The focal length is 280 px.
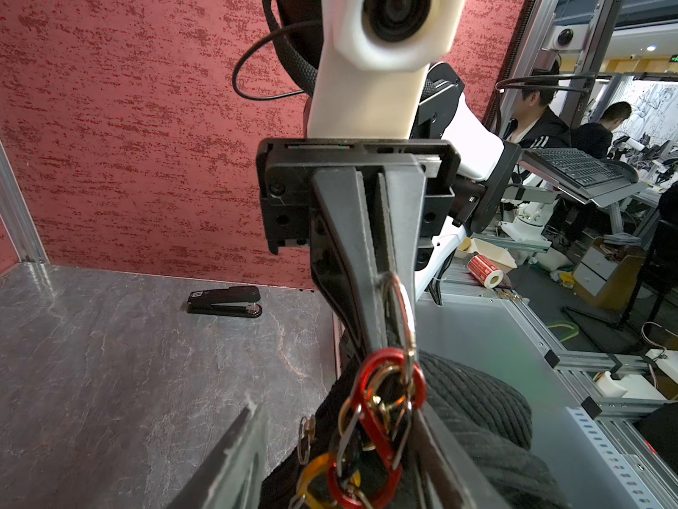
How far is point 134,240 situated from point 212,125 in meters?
0.346

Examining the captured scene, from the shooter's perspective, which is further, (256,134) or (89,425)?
(256,134)

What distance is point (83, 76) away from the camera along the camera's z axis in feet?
1.739

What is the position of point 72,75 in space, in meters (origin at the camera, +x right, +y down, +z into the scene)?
(-0.501, -0.314, 0.528)

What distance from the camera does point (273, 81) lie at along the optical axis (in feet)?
1.828

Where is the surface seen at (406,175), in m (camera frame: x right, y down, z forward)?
(0.029, -0.032, 0.124)

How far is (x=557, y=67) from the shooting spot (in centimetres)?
55.1

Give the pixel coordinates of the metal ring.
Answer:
(405, 309)

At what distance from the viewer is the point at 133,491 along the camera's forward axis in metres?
0.360

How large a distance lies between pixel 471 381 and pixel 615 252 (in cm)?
308.4

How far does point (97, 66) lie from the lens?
52.4cm

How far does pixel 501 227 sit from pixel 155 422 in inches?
52.22

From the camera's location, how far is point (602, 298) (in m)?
2.377

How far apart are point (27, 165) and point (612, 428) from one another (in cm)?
129.0

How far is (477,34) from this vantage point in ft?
1.790

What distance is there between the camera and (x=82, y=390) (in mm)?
445

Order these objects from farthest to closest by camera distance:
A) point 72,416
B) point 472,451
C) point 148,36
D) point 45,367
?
point 148,36, point 45,367, point 72,416, point 472,451

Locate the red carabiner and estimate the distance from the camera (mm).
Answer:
(376, 423), 88 mm

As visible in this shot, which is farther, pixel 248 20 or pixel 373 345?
pixel 248 20
